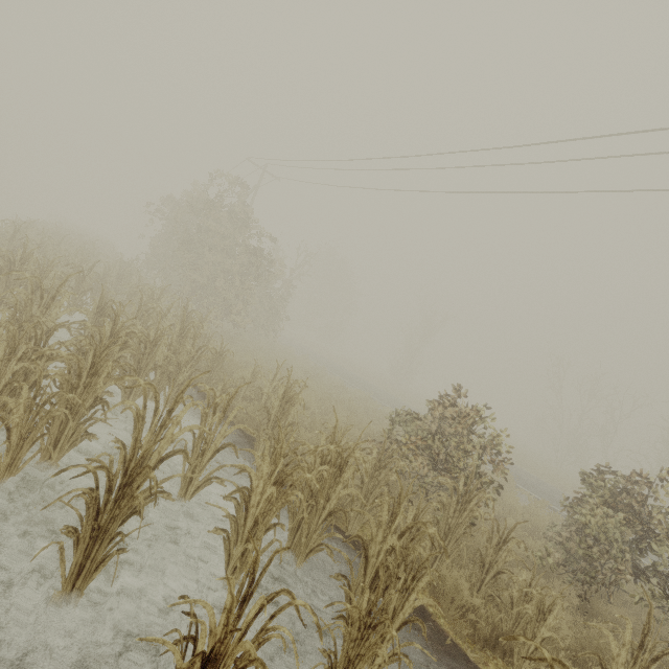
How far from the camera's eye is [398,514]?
3.61 meters

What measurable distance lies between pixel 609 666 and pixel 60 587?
6081 millimetres

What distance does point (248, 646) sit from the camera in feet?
6.23

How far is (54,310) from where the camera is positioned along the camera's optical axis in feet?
18.7

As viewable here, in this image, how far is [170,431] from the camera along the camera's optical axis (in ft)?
12.1

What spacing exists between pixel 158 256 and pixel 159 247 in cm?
59

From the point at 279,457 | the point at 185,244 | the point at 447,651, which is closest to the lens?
the point at 279,457

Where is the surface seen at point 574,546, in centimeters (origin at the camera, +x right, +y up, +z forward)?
(494, -436, 689)

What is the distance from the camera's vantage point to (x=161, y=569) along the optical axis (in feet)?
11.6

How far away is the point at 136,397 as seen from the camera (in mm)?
6230

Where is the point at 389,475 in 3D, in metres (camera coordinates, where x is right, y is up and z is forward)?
(0.87, -2.23, 5.30)

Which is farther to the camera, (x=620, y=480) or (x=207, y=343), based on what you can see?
(x=207, y=343)

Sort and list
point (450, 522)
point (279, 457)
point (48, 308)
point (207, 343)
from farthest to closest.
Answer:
point (207, 343) → point (48, 308) → point (450, 522) → point (279, 457)

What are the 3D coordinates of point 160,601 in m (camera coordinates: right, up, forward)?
(-1.67, -2.56, 3.20)

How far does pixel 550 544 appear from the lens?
767 cm

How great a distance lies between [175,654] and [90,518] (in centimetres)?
147

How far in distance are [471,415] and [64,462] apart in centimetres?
649

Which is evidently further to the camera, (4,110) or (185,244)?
(4,110)

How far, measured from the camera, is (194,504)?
472 centimetres

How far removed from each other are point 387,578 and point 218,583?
1.84 meters

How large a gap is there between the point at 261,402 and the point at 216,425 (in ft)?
12.3

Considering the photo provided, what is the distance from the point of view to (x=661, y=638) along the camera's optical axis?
632 cm

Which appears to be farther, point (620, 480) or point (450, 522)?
point (620, 480)
